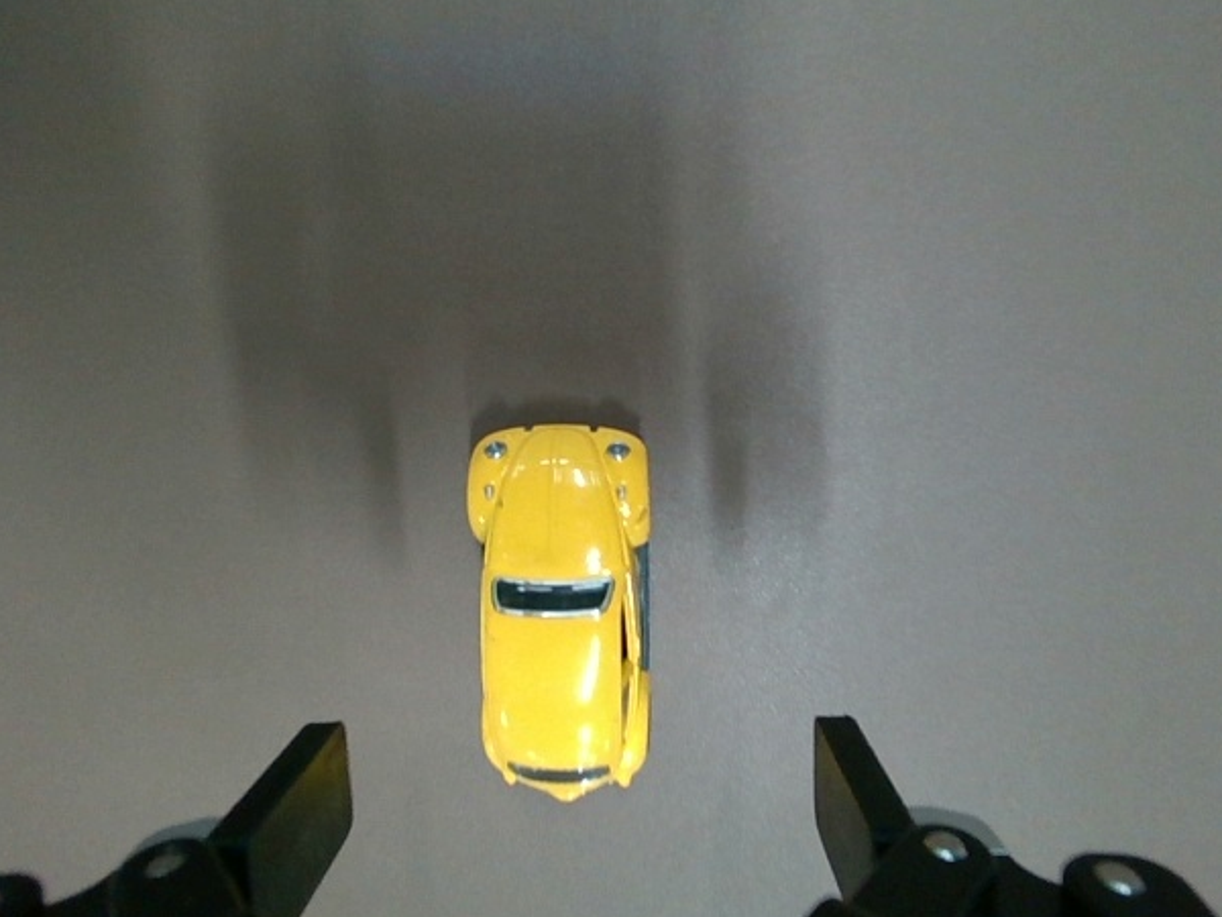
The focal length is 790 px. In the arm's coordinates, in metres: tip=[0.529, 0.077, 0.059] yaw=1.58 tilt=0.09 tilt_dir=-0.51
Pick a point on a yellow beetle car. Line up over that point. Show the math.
Yellow beetle car: at (561, 604)
Spot straight below the gripper: (592, 686)
Offset right in the picture ≈ -0.007 m
Offset up in the picture ≈ 0.020 m
Picture right, in the arm's axes = (cos(yaw), sin(yaw)) = (cos(1.58), sin(1.58)) = (-0.009, 1.000)
Picture up, in the arm's axes = (-sin(yaw), cos(yaw)) = (-1.000, -0.009)
Move = offset right × picture right + offset up × picture up = -0.007 × (-0.009, 1.000) + 0.020 × (-1.000, -0.009) = (-0.020, -0.007) m
Target = tip + move = (0.529, 0.077) + (-0.020, -0.007) = (0.509, 0.070) m
Distance to move = √((-0.020)² + (-0.007)²) = 0.021 m
Lined up already (within 0.02 m)? 0.021 ≥ 0.02, so no
